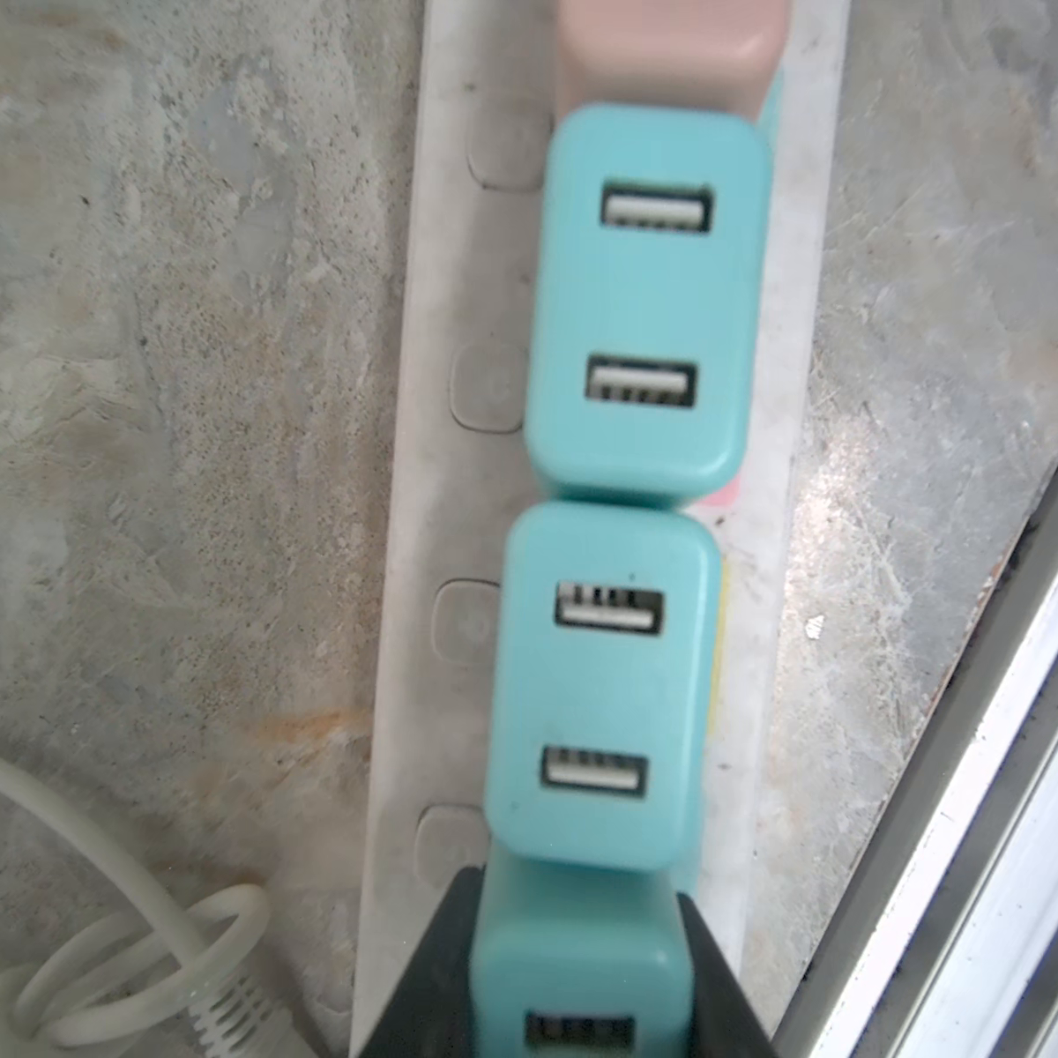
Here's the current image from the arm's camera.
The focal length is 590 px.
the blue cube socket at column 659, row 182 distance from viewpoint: 0.07m.
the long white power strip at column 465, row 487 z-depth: 0.11m.
